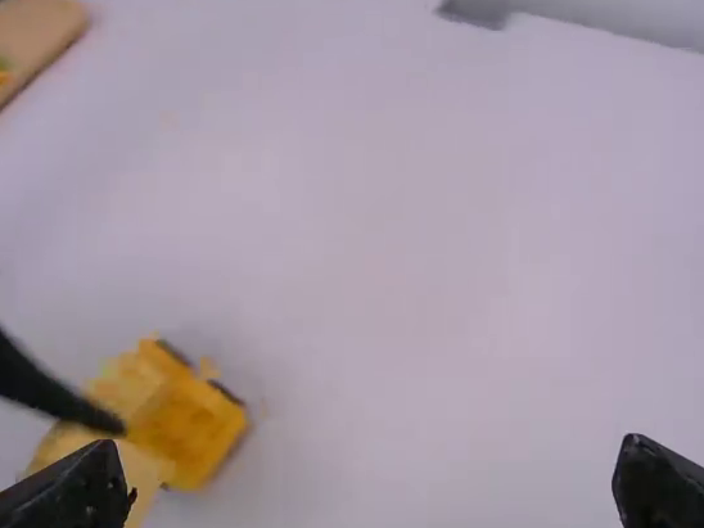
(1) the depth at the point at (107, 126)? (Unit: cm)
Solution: Approximately 45.5 centimeters
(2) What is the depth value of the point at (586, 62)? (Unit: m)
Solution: Approximately 0.398 meters
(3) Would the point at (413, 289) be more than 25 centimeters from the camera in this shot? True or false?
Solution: True
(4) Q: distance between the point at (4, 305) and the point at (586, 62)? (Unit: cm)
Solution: Approximately 48.5 centimeters
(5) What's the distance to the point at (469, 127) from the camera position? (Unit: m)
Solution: Approximately 0.386 meters
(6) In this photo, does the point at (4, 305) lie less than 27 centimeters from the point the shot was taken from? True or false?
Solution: False
